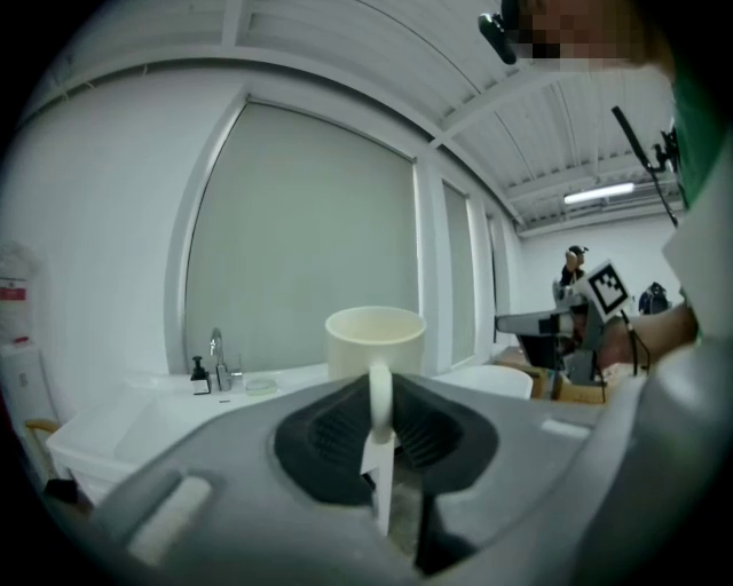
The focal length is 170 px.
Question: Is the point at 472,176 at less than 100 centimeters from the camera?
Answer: no

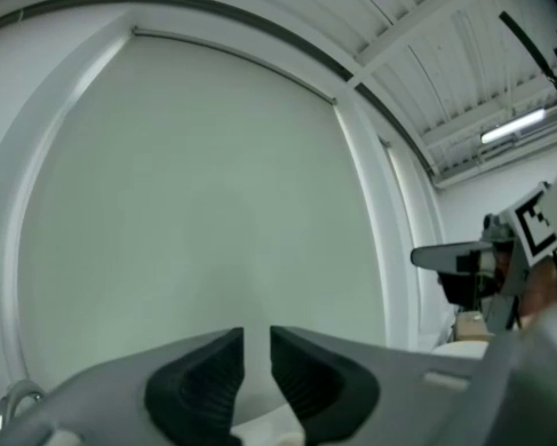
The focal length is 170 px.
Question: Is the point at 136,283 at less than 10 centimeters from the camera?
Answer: no

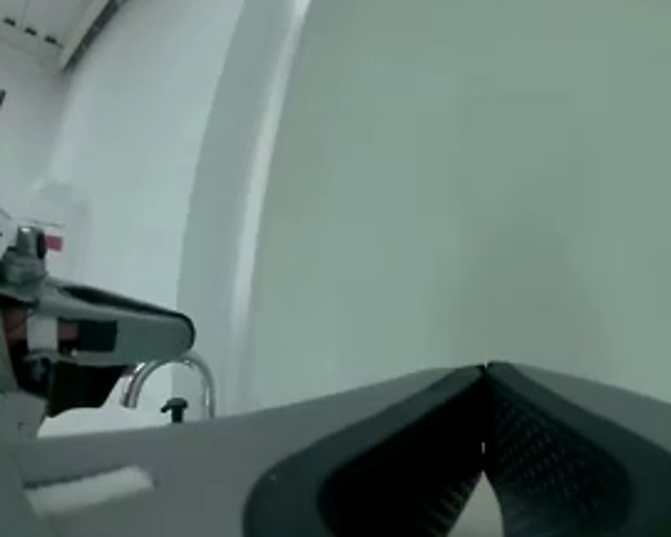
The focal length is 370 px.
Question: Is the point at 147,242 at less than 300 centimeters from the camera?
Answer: yes

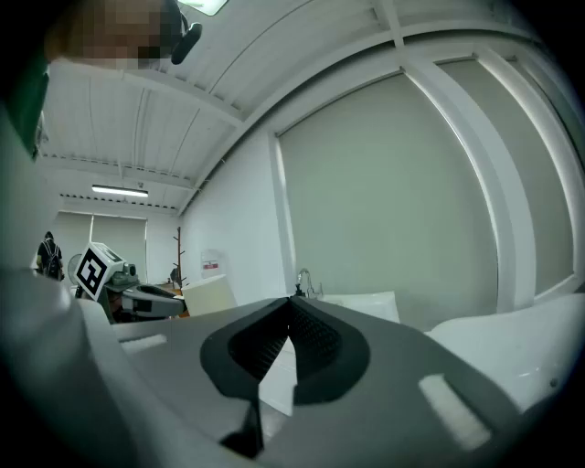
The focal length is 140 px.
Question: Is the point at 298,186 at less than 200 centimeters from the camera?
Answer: yes

